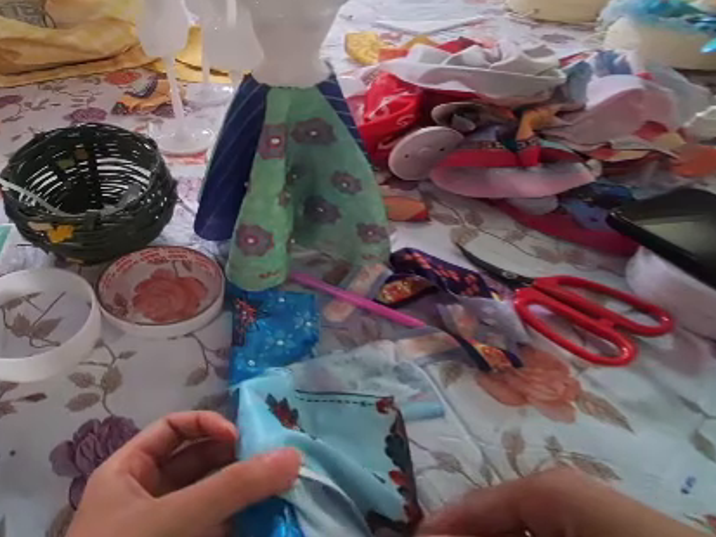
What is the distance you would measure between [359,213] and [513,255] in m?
0.123

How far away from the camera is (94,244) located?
0.328 metres

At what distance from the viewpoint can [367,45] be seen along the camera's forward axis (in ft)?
2.210

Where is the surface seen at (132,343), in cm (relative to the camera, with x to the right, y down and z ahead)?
(-13.2, 6.3, 33.2)

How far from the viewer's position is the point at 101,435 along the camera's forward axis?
0.958 feet

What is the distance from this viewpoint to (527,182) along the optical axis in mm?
446

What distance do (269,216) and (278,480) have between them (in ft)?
0.544

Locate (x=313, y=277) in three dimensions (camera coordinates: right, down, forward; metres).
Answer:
(-0.030, 0.008, 0.389)

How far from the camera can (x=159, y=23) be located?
36.0 centimetres

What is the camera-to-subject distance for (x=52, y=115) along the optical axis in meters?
0.522

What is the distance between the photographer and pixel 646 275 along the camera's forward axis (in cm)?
40.5

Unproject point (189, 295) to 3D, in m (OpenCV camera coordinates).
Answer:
(-0.108, 0.026, 0.366)

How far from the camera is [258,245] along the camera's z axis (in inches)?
13.21

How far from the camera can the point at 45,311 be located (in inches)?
13.35
